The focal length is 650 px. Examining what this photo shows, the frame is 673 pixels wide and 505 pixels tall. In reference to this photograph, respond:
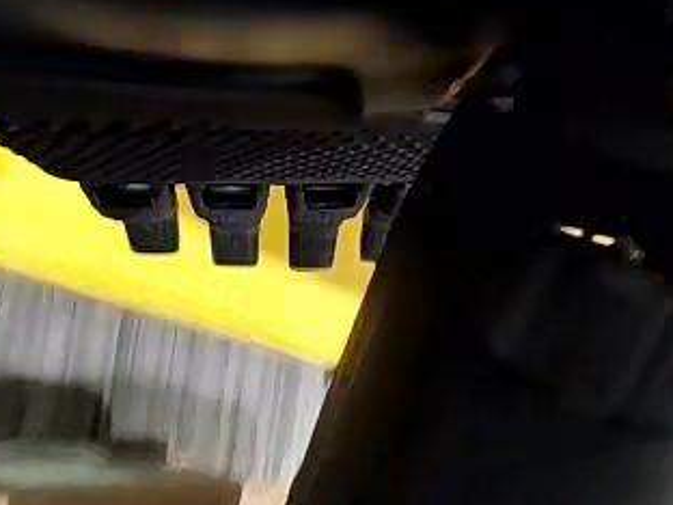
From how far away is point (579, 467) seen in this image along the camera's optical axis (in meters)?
0.07

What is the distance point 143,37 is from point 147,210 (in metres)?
0.08

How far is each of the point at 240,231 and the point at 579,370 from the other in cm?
9.3

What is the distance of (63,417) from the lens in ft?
2.47

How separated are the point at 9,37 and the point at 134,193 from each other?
2.75 inches

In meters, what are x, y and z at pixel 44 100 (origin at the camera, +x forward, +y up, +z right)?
(0.064, 0.015, -0.029)

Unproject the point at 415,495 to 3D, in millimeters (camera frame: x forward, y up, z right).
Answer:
(76, -29, 9)

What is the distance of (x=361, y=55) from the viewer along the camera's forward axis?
0.211ft

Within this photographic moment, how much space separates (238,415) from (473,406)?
1.02m

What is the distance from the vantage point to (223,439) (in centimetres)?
101.3

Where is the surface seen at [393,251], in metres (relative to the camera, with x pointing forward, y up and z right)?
(0.078, 0.000, 0.007)

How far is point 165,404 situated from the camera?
0.90 metres

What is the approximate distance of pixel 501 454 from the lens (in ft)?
0.23

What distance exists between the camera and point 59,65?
0.203ft

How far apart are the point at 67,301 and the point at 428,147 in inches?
29.88

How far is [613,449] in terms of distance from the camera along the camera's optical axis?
6.9cm

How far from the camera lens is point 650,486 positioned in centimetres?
7.0
